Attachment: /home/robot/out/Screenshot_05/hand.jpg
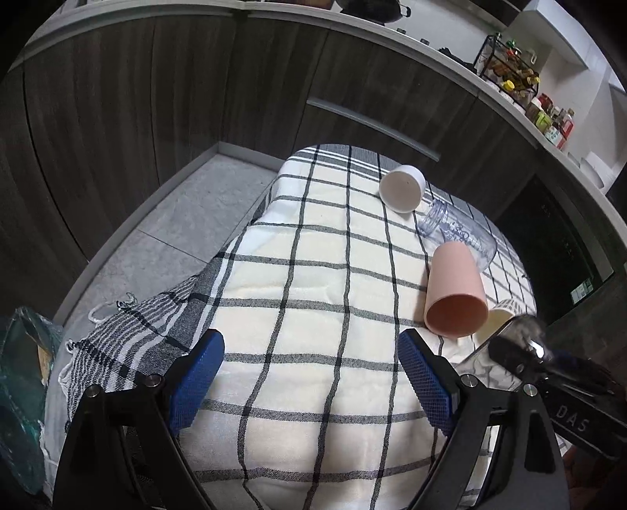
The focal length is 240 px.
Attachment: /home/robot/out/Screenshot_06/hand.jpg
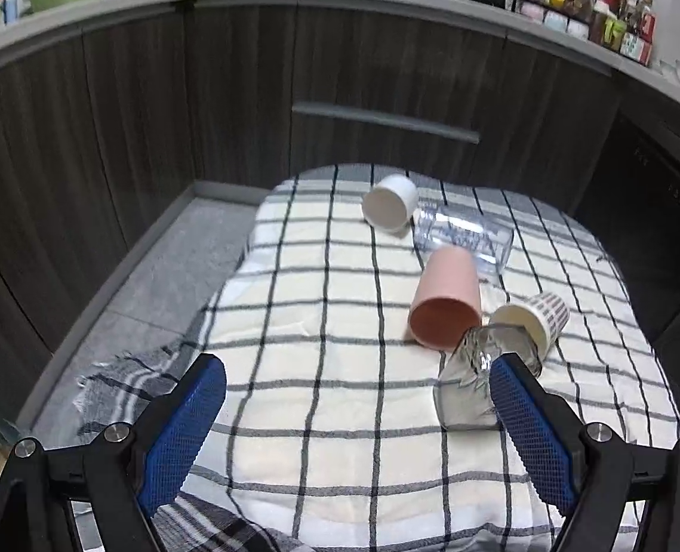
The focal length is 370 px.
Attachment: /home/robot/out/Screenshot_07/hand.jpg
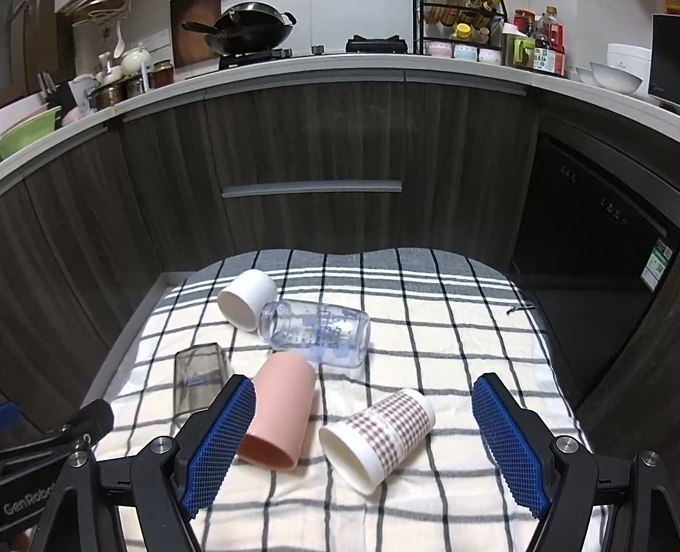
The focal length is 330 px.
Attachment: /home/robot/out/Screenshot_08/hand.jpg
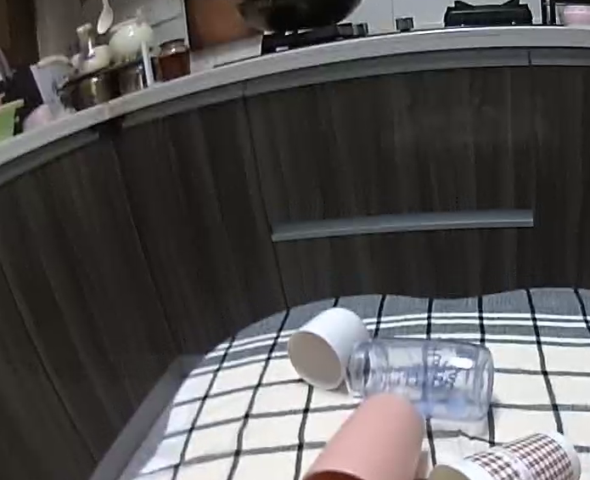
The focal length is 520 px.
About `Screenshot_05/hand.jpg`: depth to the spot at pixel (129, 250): 70 centimeters
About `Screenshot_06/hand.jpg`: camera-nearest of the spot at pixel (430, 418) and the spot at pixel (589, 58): the spot at pixel (430, 418)
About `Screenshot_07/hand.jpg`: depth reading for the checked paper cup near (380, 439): 24 centimeters
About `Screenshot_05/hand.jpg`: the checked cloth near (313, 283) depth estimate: 24 centimeters
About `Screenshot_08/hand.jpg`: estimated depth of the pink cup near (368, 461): 32 centimeters
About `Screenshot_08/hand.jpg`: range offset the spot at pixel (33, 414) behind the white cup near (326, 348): 47 centimeters
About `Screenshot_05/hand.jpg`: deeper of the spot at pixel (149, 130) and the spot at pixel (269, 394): the spot at pixel (149, 130)
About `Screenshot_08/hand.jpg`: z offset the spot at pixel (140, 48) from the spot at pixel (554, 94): 69 centimeters
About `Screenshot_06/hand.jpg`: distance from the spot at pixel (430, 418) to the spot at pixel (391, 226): 28 centimeters
